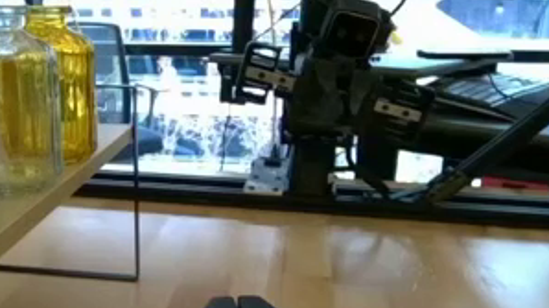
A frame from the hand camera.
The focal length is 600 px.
| the spot at pixel <35, 257> depth | 567 mm. |
| the spot at pixel <441, 275> to the spot at pixel <172, 183> straight line | 365 mm. |
| farther from viewpoint the spot at pixel <441, 275> vs the spot at pixel <522, 130> | The spot at pixel <522, 130>. |
| distance the spot at pixel <35, 257> to the spot at pixel <522, 130> | 546 mm. |
